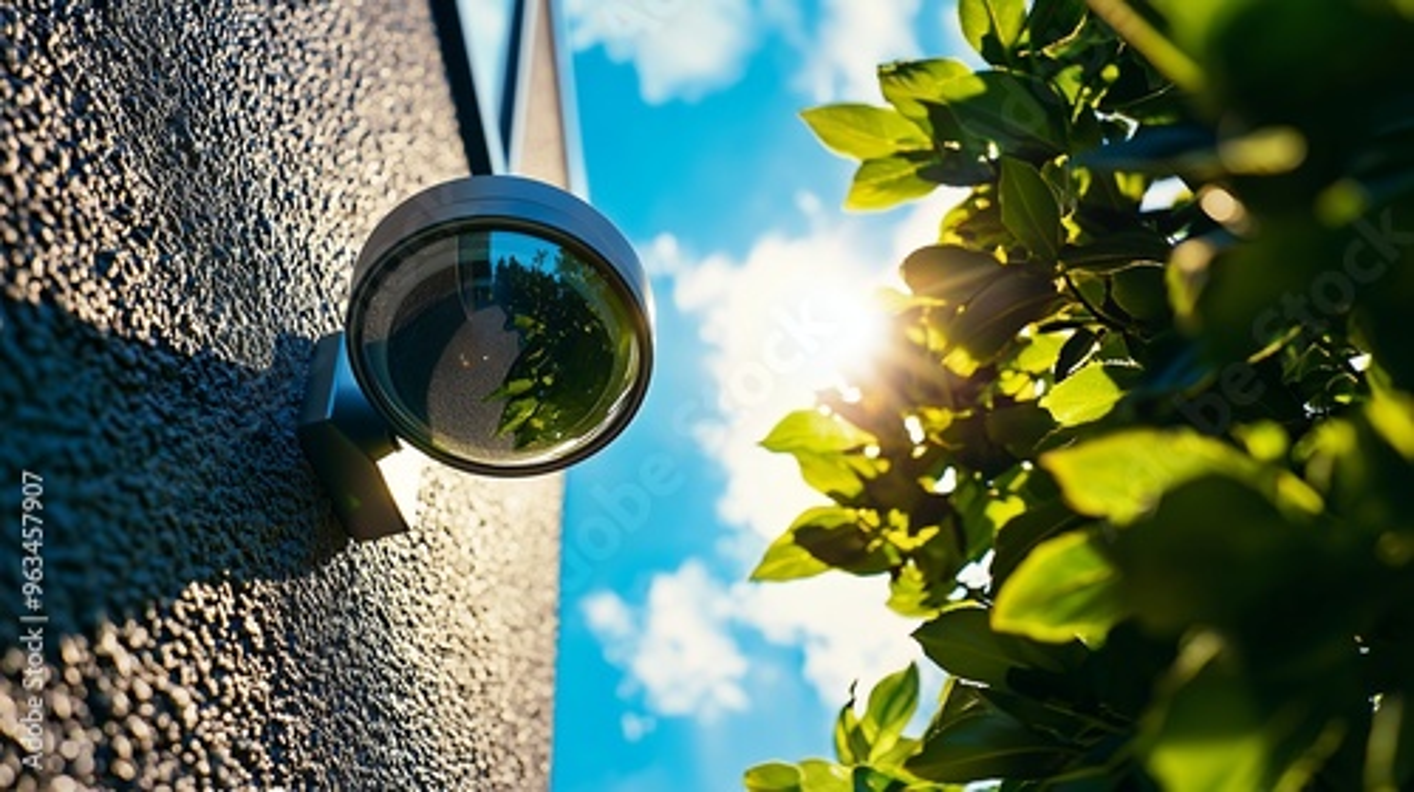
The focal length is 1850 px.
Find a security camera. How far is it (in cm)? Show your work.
Pixel: (479, 343)
Endpoints: (312, 462), (623, 239)
Size in pixels = √((623 - 312)² + (462 - 239)²) = 383 px
Physical size ≈ 15.1 cm
Distance from the camera = focal length · physical size / size in pixels = 1850 · 15.1 / 383 = 72.9 cm
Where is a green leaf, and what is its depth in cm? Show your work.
Pixel: (1160, 470)
Endpoints: (1042, 465), (1319, 496)
Size in pixels = √((1319 - 1042)² + (496 - 465)²) = 279 px
Physical size ≈ 6.0 cm
Distance from the camera = focal length · physical size / size in pixels = 1850 · 6.0 / 279 = 39.8 cm
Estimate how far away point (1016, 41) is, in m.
0.77
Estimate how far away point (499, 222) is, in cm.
71.0
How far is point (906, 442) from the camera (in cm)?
78.3
